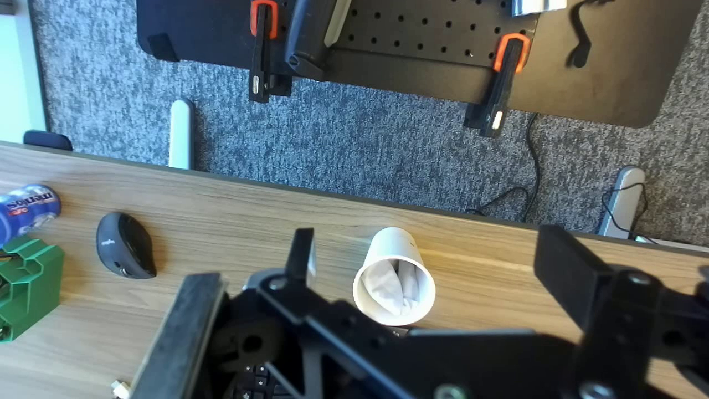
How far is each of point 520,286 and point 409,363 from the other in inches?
20.26

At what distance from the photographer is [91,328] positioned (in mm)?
655

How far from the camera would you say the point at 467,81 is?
45.4 cm

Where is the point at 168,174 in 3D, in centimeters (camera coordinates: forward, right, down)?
(54.6, -24.9, -3.3)

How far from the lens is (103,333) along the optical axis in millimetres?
655

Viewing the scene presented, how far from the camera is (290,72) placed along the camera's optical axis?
47.4cm

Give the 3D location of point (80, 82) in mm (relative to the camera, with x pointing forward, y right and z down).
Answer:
(1290, -867, -369)

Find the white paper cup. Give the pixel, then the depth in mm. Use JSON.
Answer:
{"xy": [394, 288], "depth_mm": 469}

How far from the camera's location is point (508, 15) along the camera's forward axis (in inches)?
16.58

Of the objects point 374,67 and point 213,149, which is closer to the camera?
point 374,67

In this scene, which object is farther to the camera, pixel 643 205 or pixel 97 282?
pixel 643 205

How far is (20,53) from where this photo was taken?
4.170 ft

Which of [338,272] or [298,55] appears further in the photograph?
[338,272]

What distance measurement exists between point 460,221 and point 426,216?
0.044m

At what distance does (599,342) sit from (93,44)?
4.982ft

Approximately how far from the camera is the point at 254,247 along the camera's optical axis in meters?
0.569

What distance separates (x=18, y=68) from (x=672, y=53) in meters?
1.662

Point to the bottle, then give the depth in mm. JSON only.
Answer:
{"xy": [31, 209], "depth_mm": 536}

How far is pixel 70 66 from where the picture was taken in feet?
4.180
